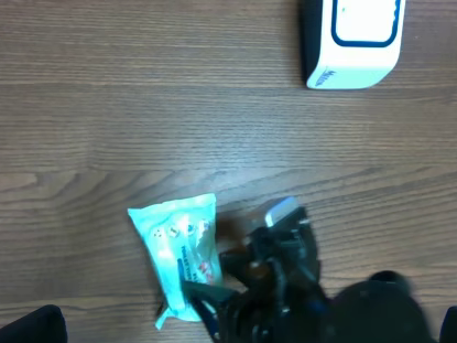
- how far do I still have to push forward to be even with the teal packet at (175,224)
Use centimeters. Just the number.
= 24
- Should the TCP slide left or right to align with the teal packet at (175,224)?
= left
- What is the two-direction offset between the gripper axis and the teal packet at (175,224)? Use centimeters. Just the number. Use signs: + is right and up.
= -7, -11
